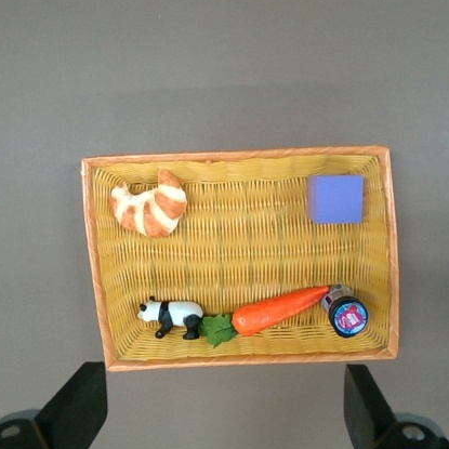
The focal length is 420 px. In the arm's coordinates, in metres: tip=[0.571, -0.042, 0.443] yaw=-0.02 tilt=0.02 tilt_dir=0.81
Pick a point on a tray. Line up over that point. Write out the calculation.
Tray: at (243, 246)
Spot straight below the gripper: (240, 253)
Error right in the image ≈ 0.005 m
Error up in the image ≈ 0.009 m
Image right, in the arm's axes = (cos(yaw), sin(yaw)) = (cos(-0.02), sin(-0.02)) = (1.000, -0.020)
Image up, in the arm's axes = (-sin(yaw), cos(yaw)) = (0.020, 1.000)
Move = error right * image right + error up * image up = 0.005 * (1.000, -0.020) + 0.009 * (0.020, 1.000) = (0.005, 0.009) m
Target = tip + move = (0.571, -0.042) + (0.005, 0.009) = (0.576, -0.033) m
Length of the move = sqrt(0.005^2 + 0.009^2) = 0.010 m
Lined up already (within 0.02 m)? 0.010 < 0.02, so yes
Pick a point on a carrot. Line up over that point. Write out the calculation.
Carrot: at (263, 314)
Spot straight below the gripper: (240, 253)
Error right in the image ≈ 0.031 m
Error up in the image ≈ -0.083 m
Image right, in the arm's axes = (cos(yaw), sin(yaw)) = (cos(-0.02), sin(-0.02)) = (1.000, -0.020)
Image up, in the arm's axes = (-sin(yaw), cos(yaw)) = (0.020, 1.000)
Move = error right * image right + error up * image up = 0.031 * (1.000, -0.020) + (-0.083) * (0.020, 1.000) = (0.029, -0.084) m
Target = tip + move = (0.571, -0.042) + (0.029, -0.084) = (0.600, -0.126) m
Length of the move = sqrt(0.029^2 + (-0.084)^2) = 0.089 m
Lined up already (within 0.02 m)? 0.089 >= 0.02, so no
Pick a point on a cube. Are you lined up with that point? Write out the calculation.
Cube: at (335, 195)
Spot straight below the gripper: (240, 253)
Error right in the image ≈ 0.124 m
Error up in the image ≈ 0.079 m
Image right, in the arm's axes = (cos(yaw), sin(yaw)) = (cos(-0.02), sin(-0.02)) = (1.000, -0.020)
Image up, in the arm's axes = (-sin(yaw), cos(yaw)) = (0.020, 1.000)
Move = error right * image right + error up * image up = 0.124 * (1.000, -0.020) + 0.079 * (0.020, 1.000) = (0.126, 0.077) m
Target = tip + move = (0.571, -0.042) + (0.126, 0.077) = (0.697, 0.035) m
Length of the move = sqrt(0.126^2 + 0.077^2) = 0.148 m
Lined up (within 0.02 m)? 0.148 >= 0.02, so no
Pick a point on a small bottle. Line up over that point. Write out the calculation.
Small bottle: at (347, 313)
Spot straight below the gripper: (240, 253)
Error right in the image ≈ 0.135 m
Error up in the image ≈ -0.070 m
Image right, in the arm's axes = (cos(yaw), sin(yaw)) = (cos(-0.02), sin(-0.02)) = (1.000, -0.020)
Image up, in the arm's axes = (-sin(yaw), cos(yaw)) = (0.020, 1.000)
Move = error right * image right + error up * image up = 0.135 * (1.000, -0.020) + (-0.070) * (0.020, 1.000) = (0.134, -0.073) m
Target = tip + move = (0.571, -0.042) + (0.134, -0.073) = (0.705, -0.115) m
Length of the move = sqrt(0.134^2 + (-0.073)^2) = 0.153 m
Lined up already (within 0.02 m)? 0.153 >= 0.02, so no
